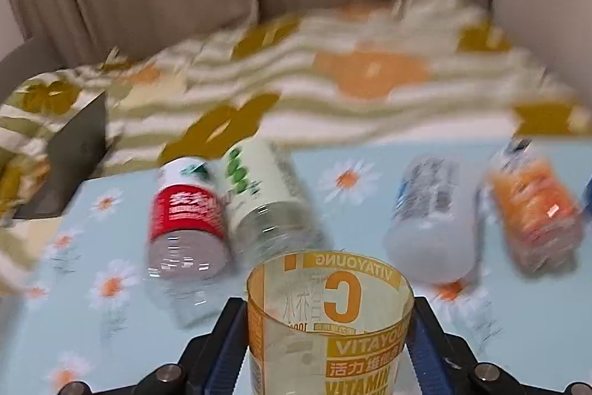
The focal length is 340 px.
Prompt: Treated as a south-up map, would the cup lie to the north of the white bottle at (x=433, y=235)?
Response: yes

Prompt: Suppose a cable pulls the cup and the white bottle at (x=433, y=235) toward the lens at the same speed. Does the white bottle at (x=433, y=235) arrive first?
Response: no

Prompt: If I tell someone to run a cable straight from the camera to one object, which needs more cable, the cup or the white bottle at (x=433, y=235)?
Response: the white bottle

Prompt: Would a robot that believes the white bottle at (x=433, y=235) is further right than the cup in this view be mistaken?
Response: no

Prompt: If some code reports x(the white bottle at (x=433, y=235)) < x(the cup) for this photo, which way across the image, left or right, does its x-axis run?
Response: left

